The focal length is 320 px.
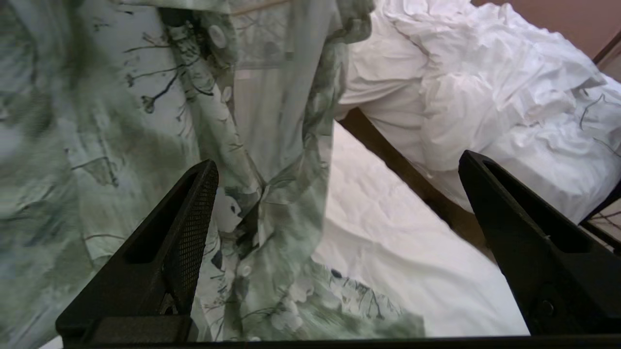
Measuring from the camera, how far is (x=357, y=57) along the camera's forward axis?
1180 mm

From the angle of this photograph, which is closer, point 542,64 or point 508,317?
point 508,317

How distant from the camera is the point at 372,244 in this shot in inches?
20.78

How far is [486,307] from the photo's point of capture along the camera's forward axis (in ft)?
1.649

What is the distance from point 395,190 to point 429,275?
0.640 ft

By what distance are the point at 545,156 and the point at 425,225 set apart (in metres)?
0.589

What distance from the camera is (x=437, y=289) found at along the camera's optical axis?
1.643ft

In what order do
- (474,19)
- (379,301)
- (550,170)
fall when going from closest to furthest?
1. (379,301)
2. (550,170)
3. (474,19)

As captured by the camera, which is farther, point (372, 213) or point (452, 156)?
point (452, 156)

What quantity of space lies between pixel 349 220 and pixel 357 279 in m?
0.108

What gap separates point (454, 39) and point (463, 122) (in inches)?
11.14

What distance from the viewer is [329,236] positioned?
0.524 m

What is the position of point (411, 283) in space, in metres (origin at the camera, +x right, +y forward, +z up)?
(0.156, 0.497, -0.163)

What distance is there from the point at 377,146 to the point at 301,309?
124.2 cm

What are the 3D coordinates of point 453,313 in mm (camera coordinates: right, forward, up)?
(214, 479, -204)

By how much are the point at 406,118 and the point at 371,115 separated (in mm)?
171

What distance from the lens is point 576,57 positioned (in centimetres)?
121.4

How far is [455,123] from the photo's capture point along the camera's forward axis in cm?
95.5

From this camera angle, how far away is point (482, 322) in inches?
18.97

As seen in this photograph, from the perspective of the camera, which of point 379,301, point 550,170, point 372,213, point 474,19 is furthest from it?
point 474,19

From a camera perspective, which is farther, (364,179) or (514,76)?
(514,76)

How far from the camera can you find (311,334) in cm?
42.0

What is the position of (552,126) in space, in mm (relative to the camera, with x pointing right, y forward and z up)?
(747, 978, 166)
